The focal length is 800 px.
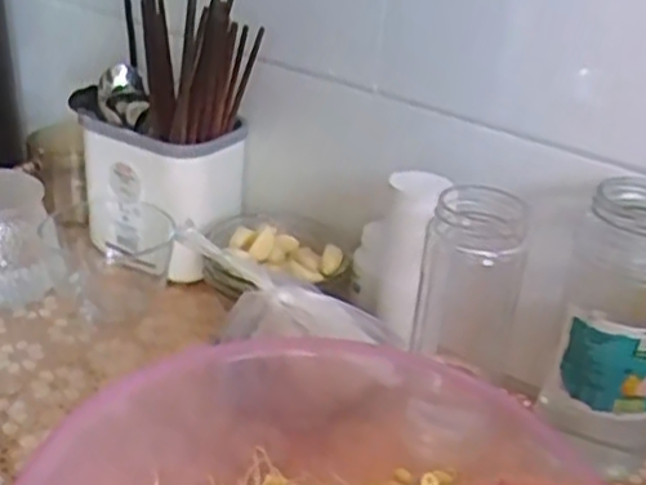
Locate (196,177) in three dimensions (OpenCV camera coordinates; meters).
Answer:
(-0.107, -0.055, 0.679)

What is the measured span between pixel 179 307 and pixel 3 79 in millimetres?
311

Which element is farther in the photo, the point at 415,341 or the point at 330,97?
the point at 330,97

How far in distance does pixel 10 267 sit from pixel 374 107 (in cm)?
31.8

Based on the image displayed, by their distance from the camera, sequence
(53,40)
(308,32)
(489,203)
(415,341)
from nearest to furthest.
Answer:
1. (489,203)
2. (415,341)
3. (308,32)
4. (53,40)

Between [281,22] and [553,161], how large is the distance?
245mm

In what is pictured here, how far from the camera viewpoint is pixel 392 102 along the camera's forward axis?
24.71 inches

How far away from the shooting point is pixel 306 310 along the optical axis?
541mm

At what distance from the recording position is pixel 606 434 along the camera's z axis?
1.857 feet

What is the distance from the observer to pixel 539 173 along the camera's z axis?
58.7 centimetres

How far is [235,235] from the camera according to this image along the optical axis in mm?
673

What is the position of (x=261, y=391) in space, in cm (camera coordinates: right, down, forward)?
(-4.4, 10.5, 56.7)

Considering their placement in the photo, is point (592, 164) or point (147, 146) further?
point (147, 146)

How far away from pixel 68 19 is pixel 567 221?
525 mm

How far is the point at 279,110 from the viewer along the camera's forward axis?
70.7cm

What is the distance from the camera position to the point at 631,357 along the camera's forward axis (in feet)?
1.591

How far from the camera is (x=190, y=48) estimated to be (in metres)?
0.618

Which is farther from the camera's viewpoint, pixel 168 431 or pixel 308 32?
pixel 308 32

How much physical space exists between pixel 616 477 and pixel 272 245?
1.021 ft

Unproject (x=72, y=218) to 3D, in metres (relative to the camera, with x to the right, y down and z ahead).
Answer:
(-0.242, -0.023, 0.777)

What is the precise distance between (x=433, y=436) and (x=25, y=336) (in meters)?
0.332

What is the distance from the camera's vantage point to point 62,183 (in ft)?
2.618

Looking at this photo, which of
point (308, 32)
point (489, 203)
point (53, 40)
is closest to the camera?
point (489, 203)
